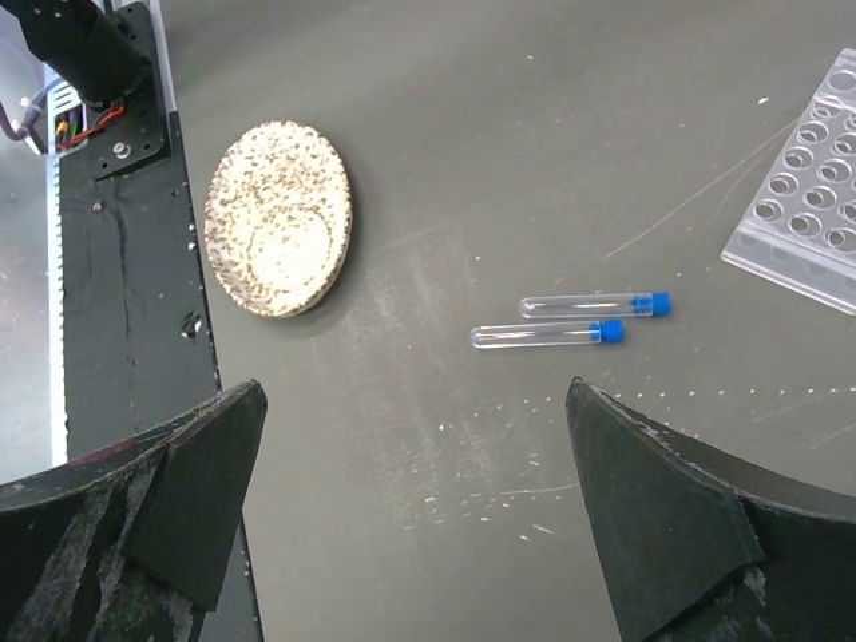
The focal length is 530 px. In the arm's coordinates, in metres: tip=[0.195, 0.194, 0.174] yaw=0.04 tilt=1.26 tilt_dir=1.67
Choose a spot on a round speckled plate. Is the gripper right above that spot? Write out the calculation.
Round speckled plate: at (277, 207)
Where the gripper would land: (474, 465)
Gap right in the image: about -0.139 m
Gap up in the image: about 0.188 m
Image right, in the arm's axes = (cos(yaw), sin(yaw)) = (cos(0.04), sin(0.04)) = (0.999, 0.040)
Image up, in the arm's axes = (-sin(yaw), cos(yaw)) = (-0.040, 0.999)
Move = gap right * image right + gap up * image up = -0.139 * (0.999, 0.040) + 0.188 * (-0.040, 0.999) = (-0.146, 0.182) m
New position = tip + move = (0.195, 0.194) + (-0.146, 0.182) = (0.049, 0.376) m
Distance to move = sqrt((-0.146)^2 + 0.182^2) = 0.233 m
Lined up (within 0.02 m)? 0.233 >= 0.02, so no
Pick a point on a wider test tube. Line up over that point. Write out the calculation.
Wider test tube: at (649, 304)
Where the gripper would land: (474, 465)
Gap right in the image: about 0.106 m
Gap up in the image: about 0.086 m
Image right, in the arm's axes = (cos(yaw), sin(yaw)) = (cos(0.04), sin(0.04)) = (0.999, 0.040)
Image up, in the arm's axes = (-sin(yaw), cos(yaw)) = (-0.040, 0.999)
Move = gap right * image right + gap up * image up = 0.106 * (0.999, 0.040) + 0.086 * (-0.040, 0.999) = (0.102, 0.090) m
New position = tip + move = (0.195, 0.194) + (0.102, 0.090) = (0.297, 0.284) m
Distance to move = sqrt(0.102^2 + 0.090^2) = 0.136 m
Lined up before moving (within 0.02 m)? 0.136 >= 0.02, so no
